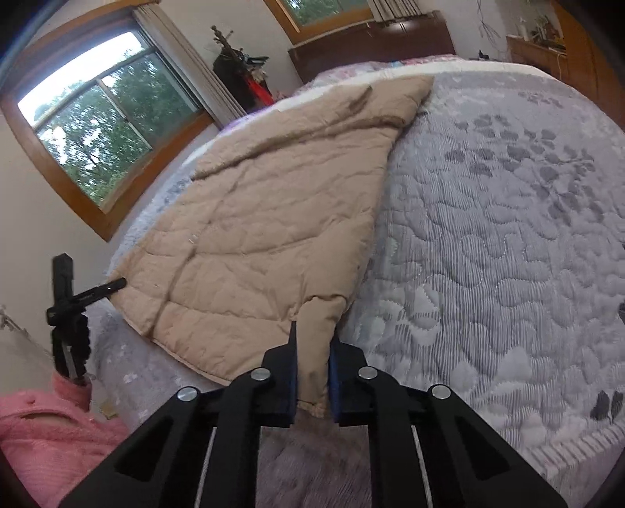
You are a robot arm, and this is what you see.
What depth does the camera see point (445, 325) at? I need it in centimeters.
12 cm
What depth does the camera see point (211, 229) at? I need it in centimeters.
27 cm
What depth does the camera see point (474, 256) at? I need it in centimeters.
13 cm
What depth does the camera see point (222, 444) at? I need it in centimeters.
5 cm
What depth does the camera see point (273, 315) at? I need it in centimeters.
15 cm
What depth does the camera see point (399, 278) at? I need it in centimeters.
15 cm
